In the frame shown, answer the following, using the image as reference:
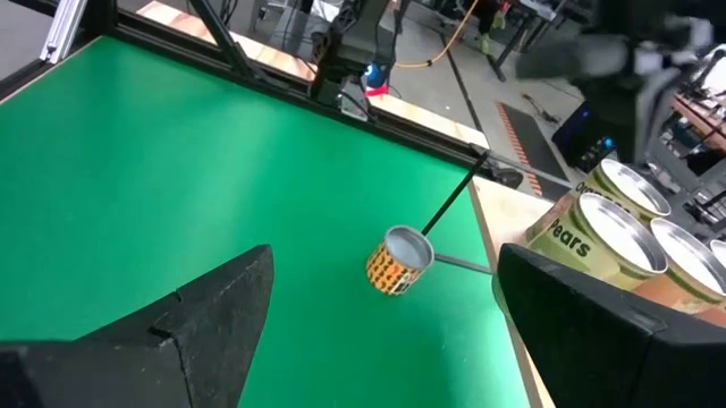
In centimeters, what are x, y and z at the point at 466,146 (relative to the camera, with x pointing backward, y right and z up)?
(-76.4, 22.1, 11.4)

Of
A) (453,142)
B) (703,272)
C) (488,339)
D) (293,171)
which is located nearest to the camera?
(703,272)

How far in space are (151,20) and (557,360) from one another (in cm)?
73.2

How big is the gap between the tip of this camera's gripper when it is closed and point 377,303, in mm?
337

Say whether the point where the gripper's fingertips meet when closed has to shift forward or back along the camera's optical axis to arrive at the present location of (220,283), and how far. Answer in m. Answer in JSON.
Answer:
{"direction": "back", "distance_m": 0.031}

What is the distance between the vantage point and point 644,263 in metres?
0.246

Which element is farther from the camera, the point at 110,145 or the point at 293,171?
the point at 293,171

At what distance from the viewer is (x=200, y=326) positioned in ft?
0.215

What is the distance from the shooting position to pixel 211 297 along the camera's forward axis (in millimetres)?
72

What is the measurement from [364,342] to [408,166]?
35.8 centimetres

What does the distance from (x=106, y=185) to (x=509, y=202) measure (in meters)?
0.443

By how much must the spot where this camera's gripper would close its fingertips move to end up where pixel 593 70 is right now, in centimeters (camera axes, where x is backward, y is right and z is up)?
(-11.9, 13.6, 10.1)

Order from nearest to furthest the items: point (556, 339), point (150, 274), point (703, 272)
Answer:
point (556, 339), point (703, 272), point (150, 274)

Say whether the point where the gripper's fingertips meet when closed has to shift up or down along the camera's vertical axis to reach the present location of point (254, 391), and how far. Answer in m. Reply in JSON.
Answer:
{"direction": "down", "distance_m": 0.146}

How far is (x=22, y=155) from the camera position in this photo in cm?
37.8

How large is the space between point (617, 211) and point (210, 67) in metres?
0.597

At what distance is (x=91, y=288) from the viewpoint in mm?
319

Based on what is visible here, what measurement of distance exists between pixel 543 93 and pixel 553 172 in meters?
1.675

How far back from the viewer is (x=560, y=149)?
3.367 metres

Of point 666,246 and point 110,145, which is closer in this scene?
point 666,246

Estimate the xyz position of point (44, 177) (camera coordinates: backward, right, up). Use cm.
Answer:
(-37.1, -32.1, 2.5)

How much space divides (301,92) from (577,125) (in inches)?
132.24

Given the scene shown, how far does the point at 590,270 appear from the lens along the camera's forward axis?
24.5 centimetres

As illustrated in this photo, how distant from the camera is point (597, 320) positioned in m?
0.069

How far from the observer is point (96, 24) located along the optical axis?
1.792ft

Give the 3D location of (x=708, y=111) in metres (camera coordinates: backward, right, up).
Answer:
(-2.847, 2.720, 0.702)

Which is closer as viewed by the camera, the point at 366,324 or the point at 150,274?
the point at 150,274
